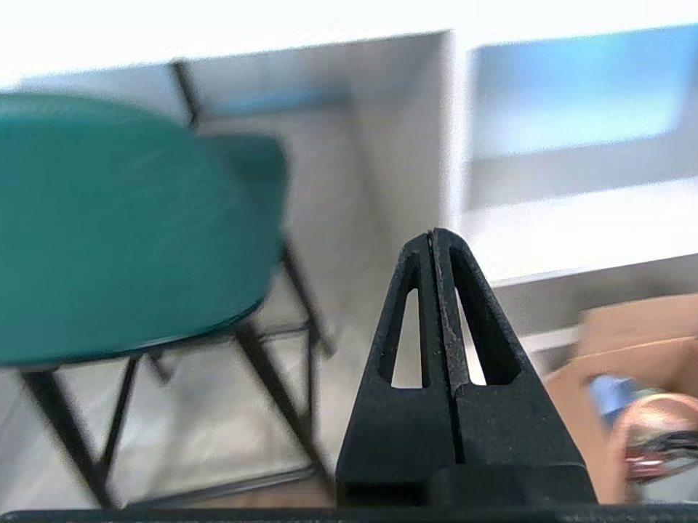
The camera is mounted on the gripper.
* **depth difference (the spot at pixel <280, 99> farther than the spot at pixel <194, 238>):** 187.2 cm
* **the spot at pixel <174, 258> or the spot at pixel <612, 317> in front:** the spot at pixel <174, 258>
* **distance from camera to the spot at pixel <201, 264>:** 47.6 cm
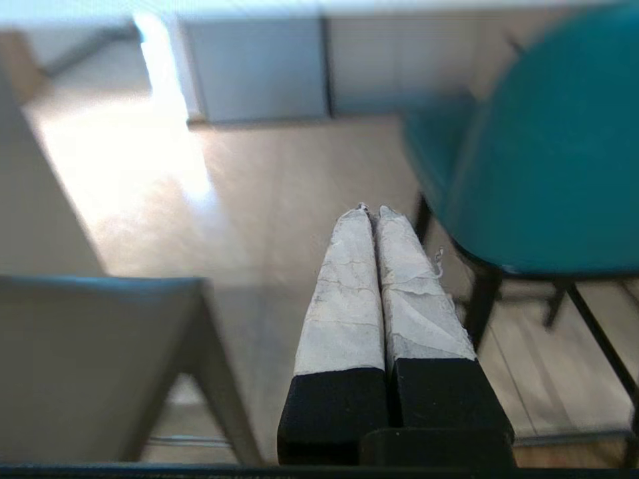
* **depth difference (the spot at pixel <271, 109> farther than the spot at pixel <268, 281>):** 89.8 cm
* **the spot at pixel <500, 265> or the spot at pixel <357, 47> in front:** the spot at pixel <500, 265>
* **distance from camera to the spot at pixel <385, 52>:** 217.6 cm
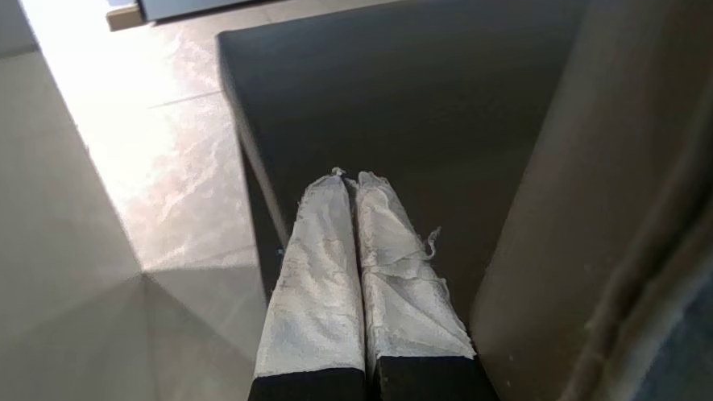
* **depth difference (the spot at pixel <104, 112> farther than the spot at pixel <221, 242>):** 37.8 cm
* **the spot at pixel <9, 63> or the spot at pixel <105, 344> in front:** the spot at pixel <9, 63>
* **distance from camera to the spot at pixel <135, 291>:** 88.1 cm
